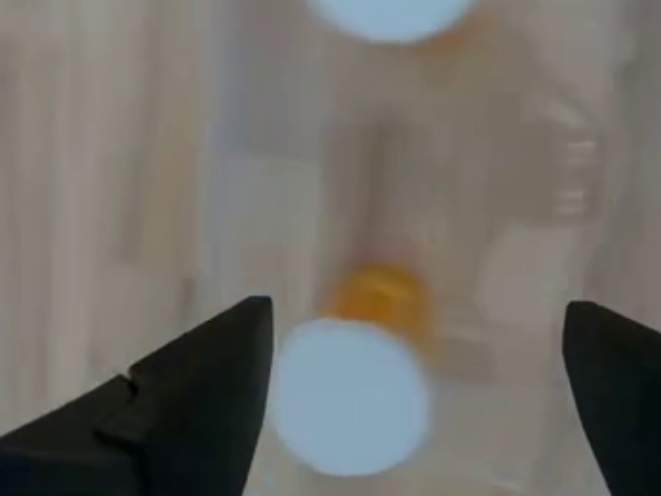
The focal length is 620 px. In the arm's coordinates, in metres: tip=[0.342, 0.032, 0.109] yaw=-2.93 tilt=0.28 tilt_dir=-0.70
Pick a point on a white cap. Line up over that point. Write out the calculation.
White cap: at (351, 392)
Going straight down, the gripper lands at: (459, 238)
Offset right in the picture ≈ -0.025 m
Offset up in the picture ≈ -0.032 m
Picture right, in the arm's axes = (cos(yaw), sin(yaw)) = (cos(-2.93), sin(-2.93)) = (-0.978, -0.210)
Picture up, in the arm's axes = (-sin(yaw), cos(yaw)) = (0.210, -0.978)
Move = offset right · picture right + offset up · picture up = -0.025 · (-0.978, -0.210) + (-0.032) · (0.210, -0.978) = (0.018, 0.037) m
Target = tip + move = (0.342, 0.032) + (0.018, 0.037) = (0.360, 0.069) m
Length of the move = √(0.018² + 0.037²) = 0.041 m
Lined up to begin with (within 0.02 m)? 0.041 ≥ 0.02, so no
